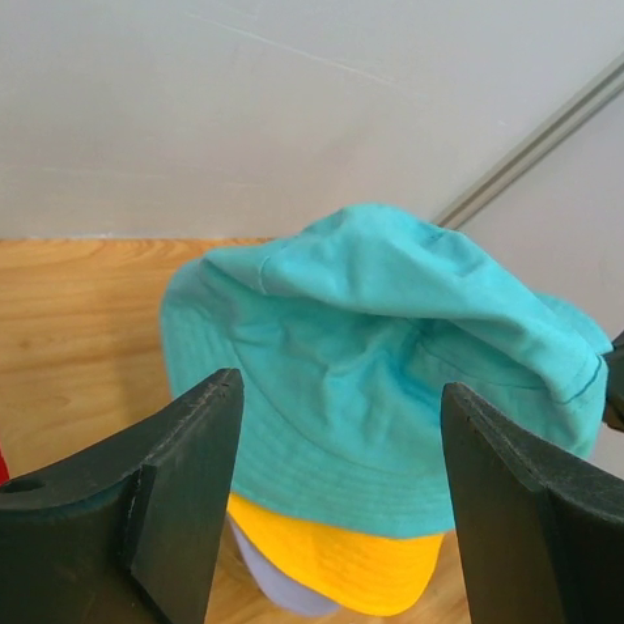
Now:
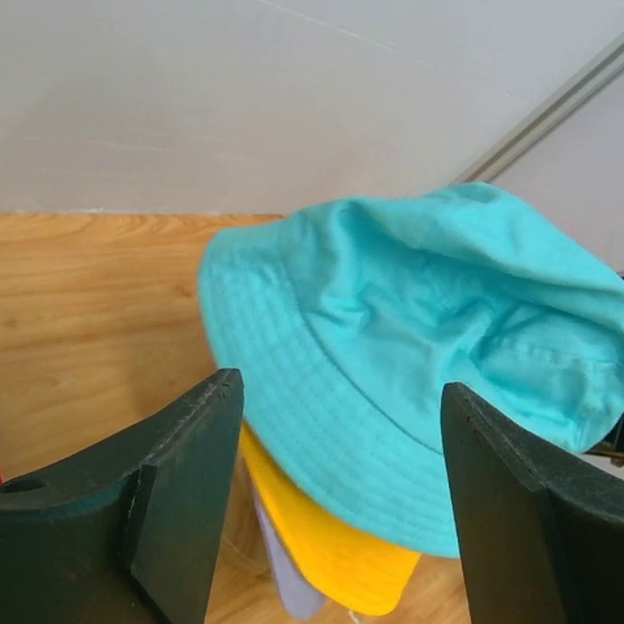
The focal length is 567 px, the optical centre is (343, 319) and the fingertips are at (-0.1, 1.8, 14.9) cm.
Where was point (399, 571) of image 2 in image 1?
[388, 571]
